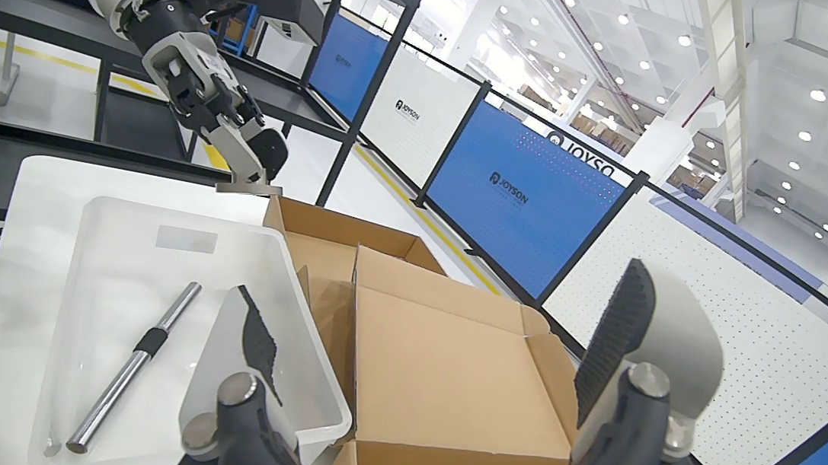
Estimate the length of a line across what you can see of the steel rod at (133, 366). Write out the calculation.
Actual size ≈ 19.5 cm
Endpoints: (73, 451), (194, 282)
Size in the image = √((194 − 73)² + (451 − 282)²) = 208 px
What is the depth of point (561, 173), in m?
2.498
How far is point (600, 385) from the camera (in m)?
0.086
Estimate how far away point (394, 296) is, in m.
0.467
